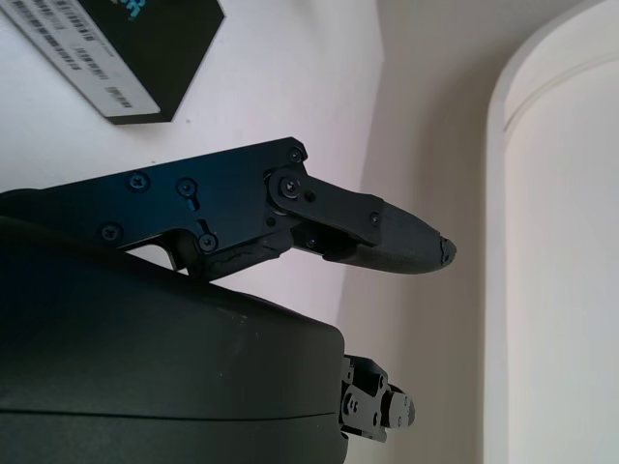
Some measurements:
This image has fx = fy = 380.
How far away does the box at (x=125, y=47) sit from the point where this was shot? Reply in plain English. -> Depth: 165 mm.
Which object has the greater depth, pixel (x=274, y=405) or pixel (x=311, y=240)? Reply in plain English. -> Farther: pixel (x=311, y=240)
Could you tell me how far apart pixel (x=273, y=380) and the box at (x=125, y=47) really are? Reply in plain English. -> That's roughly 163 mm.
Need depth of pixel (x=238, y=359) from the camera. Reply in plain English. -> Depth: 67 mm.
Give me the depth of pixel (x=113, y=125). Reply in plain English. -> Roughly 217 mm.
Estimate, in the real 3D scene, the distance from pixel (x=238, y=359) to pixel (x=311, y=240). Reply in plain English. -> Close to 43 mm.
Guess how far pixel (x=273, y=380) is from the lens. Reply in plain English. -> It's roughly 73 mm from the lens.
